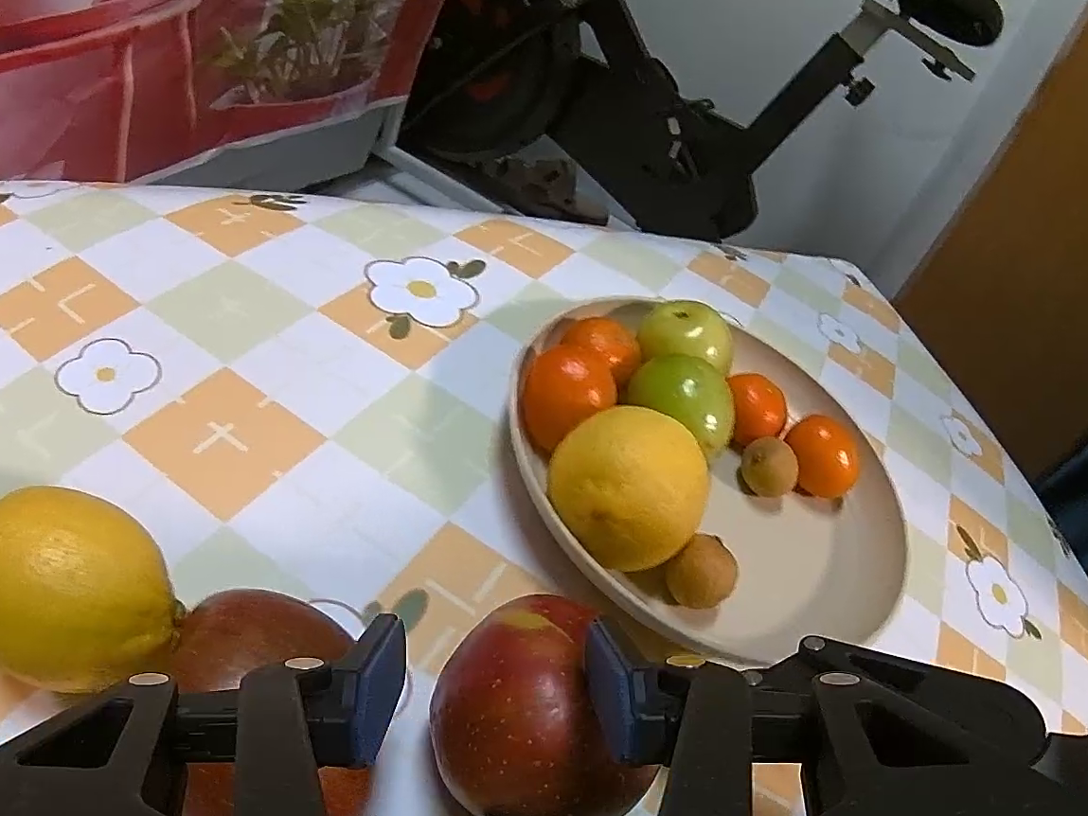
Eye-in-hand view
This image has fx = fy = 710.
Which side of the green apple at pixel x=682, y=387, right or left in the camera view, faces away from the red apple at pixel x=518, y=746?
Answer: right
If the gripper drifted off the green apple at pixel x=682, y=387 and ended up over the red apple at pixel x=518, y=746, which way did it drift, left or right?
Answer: left
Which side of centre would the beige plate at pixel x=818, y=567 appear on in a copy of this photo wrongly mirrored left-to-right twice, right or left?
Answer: right
